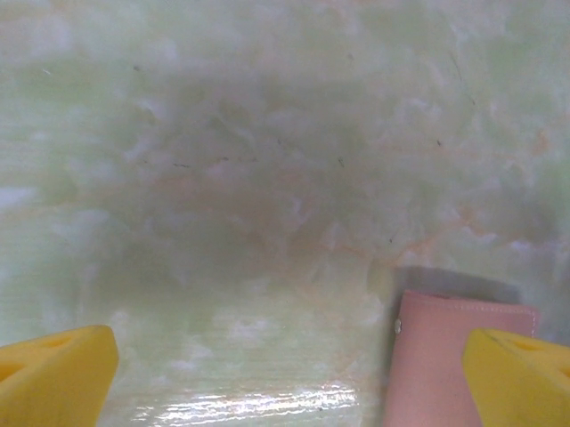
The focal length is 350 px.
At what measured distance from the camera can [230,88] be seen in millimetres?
142

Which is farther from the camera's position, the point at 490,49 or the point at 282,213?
the point at 490,49

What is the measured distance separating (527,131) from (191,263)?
184mm

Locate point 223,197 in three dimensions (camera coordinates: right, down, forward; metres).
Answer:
(-0.025, -0.006, 0.141)

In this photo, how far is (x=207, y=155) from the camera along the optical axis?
139 mm

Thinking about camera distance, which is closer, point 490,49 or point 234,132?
point 234,132

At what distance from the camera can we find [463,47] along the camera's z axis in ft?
0.571

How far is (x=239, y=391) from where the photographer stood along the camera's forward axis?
14.1cm

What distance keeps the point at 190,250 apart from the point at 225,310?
28 millimetres

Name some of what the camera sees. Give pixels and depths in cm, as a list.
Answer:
- card holder (444, 355): 15.0 cm

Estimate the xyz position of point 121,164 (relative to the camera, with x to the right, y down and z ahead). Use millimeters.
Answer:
(-61, -18, 131)

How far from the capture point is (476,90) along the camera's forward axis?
176 mm

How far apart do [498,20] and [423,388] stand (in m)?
0.186

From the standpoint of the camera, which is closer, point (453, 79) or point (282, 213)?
point (282, 213)

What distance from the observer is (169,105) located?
13.6 cm

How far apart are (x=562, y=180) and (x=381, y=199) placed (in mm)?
113

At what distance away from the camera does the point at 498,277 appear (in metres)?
0.178

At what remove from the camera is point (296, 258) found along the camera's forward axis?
14.9cm
